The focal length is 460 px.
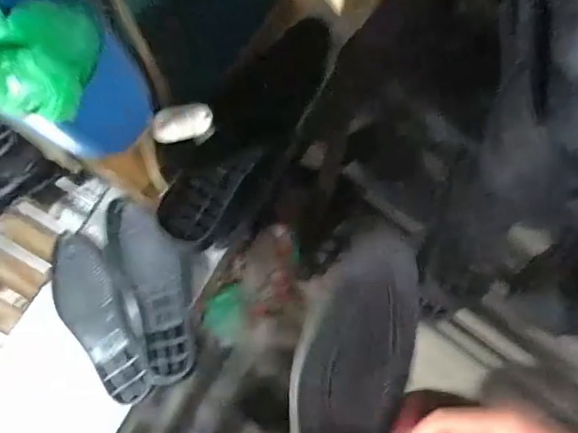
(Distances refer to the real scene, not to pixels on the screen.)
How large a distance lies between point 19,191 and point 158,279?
1.082 ft

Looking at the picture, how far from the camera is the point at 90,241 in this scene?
0.767 m

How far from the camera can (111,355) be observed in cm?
71.4

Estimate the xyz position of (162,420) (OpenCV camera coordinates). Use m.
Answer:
(-0.414, 0.671, 1.473)

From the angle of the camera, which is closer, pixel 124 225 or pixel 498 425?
pixel 498 425

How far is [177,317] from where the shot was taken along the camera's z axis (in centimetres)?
69.4

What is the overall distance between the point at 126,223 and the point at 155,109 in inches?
11.14

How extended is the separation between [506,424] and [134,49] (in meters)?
0.436

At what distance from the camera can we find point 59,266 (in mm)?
769

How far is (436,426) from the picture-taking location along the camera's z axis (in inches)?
12.13

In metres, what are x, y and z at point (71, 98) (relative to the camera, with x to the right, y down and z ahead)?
(-0.125, -0.066, 0.283)

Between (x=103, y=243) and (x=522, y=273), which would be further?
(x=103, y=243)

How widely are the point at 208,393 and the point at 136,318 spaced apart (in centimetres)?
91.8

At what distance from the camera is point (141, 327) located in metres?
0.711

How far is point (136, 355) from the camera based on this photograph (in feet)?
2.323

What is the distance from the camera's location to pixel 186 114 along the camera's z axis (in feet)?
1.786

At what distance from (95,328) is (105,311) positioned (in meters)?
0.030

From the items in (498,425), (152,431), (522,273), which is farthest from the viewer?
(152,431)

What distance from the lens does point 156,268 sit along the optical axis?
2.368 ft

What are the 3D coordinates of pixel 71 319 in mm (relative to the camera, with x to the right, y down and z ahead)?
(-348, 168, 744)

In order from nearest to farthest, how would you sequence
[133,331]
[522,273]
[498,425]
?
[498,425] → [522,273] → [133,331]

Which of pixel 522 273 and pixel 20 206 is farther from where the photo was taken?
pixel 20 206

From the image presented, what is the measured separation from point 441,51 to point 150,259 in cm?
58.8
